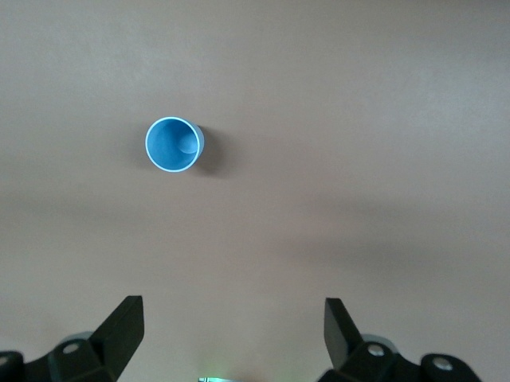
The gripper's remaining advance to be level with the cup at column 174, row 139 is 0.379 m.
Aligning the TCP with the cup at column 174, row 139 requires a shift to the left.
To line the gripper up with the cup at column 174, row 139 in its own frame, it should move 0.127 m left and 0.107 m up.
